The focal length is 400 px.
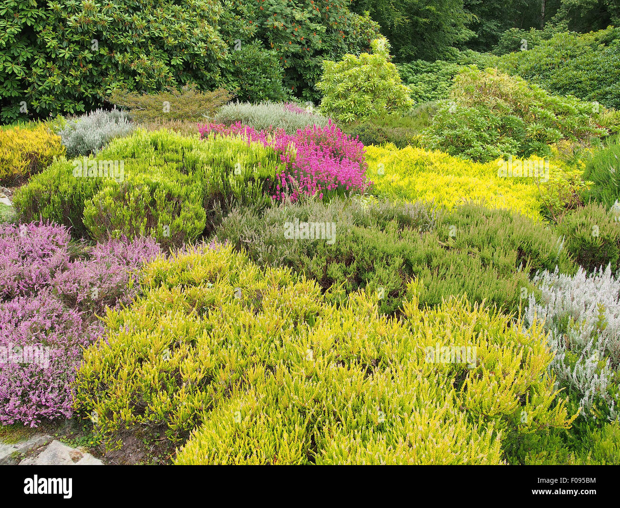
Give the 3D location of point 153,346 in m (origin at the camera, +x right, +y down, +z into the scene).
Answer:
(-1.15, 0.68, 2.92)

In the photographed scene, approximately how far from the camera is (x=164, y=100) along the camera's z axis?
9.02m

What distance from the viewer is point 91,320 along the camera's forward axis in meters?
3.48

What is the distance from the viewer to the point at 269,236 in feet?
14.9

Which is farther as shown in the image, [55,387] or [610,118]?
[610,118]

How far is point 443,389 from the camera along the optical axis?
258cm

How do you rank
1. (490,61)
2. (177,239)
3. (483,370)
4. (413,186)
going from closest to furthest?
(483,370) < (177,239) < (413,186) < (490,61)

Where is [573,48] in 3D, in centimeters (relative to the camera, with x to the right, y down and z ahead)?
(1084, -846, 1639)

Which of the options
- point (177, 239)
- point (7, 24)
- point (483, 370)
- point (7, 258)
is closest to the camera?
point (483, 370)

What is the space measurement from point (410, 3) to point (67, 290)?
24350 millimetres

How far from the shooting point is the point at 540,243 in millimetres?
4145

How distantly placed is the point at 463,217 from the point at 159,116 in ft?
22.9

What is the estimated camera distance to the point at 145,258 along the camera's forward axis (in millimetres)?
3973

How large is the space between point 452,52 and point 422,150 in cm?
1897

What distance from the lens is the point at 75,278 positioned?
361 cm

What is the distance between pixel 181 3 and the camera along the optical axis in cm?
1114

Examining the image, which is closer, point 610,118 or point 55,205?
point 55,205

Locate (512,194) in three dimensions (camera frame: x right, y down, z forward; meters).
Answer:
(3.18, -0.93, 6.24)

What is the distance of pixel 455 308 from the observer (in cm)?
318

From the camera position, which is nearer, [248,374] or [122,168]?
[248,374]

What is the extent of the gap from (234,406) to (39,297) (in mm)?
2164

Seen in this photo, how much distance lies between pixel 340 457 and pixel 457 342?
123 cm

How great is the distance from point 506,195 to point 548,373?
4.00 metres
